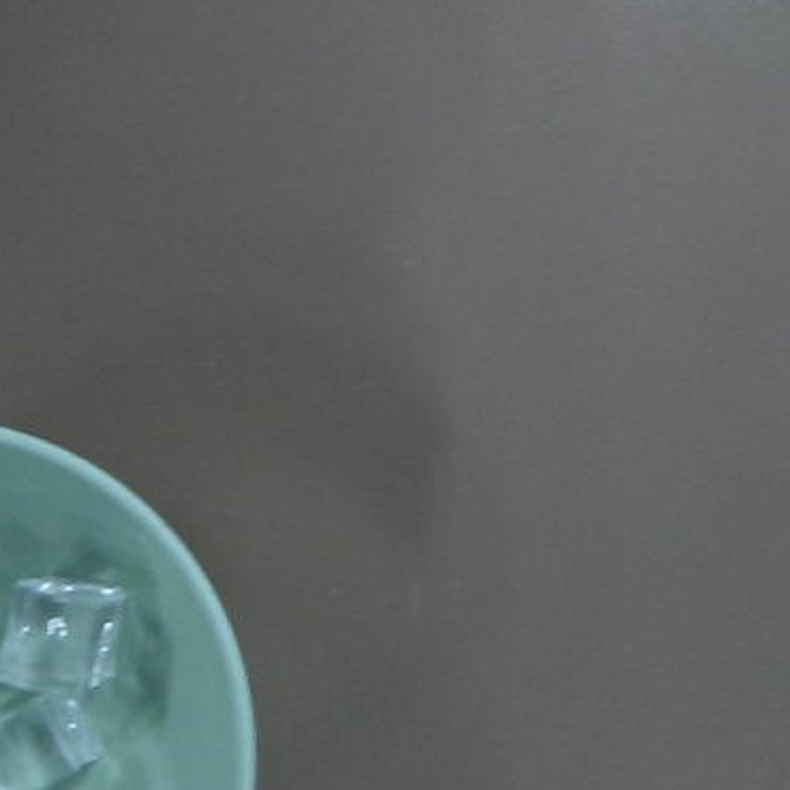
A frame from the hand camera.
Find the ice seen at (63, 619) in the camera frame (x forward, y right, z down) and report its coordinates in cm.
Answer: [24.4, -8.0, 6.7]
